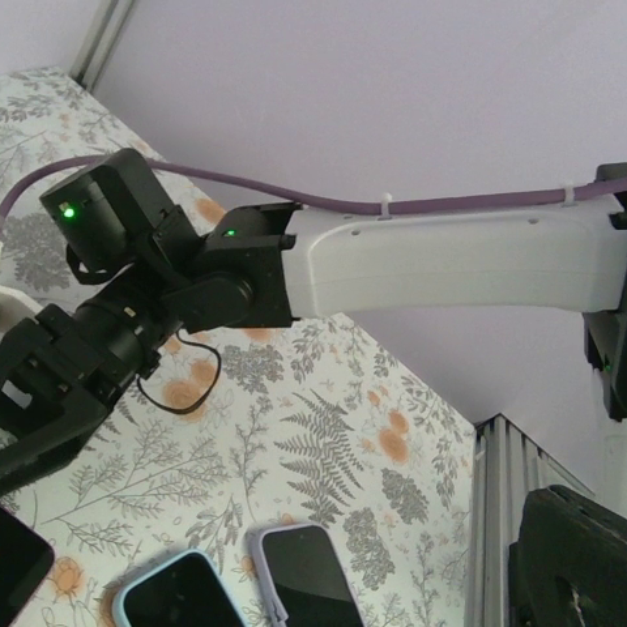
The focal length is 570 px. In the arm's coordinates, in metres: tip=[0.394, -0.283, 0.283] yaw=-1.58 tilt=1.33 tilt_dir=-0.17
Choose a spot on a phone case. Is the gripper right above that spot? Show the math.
Phone case: pixel (261, 567)
Where the gripper would land: below the image
Offset right in the image ≈ 0.175 m
Offset up in the image ≈ 0.135 m
Image right, in the arm's axes = (cos(yaw), sin(yaw)) = (cos(-1.58), sin(-1.58)) = (-0.009, -1.000)
Image up, in the arm's axes = (-sin(yaw), cos(yaw)) = (1.000, -0.009)
Move = offset right × image right + offset up × image up = 0.175 × (-0.009, -1.000) + 0.135 × (1.000, -0.009) = (0.133, -0.176) m
New position = tip + move = (0.394, -0.283) + (0.133, -0.176) = (0.527, -0.459) m
Distance to move = √(0.133² + (-0.176)²) = 0.221 m
Lined up (within 0.02 m)? 0.221 ≥ 0.02, so no
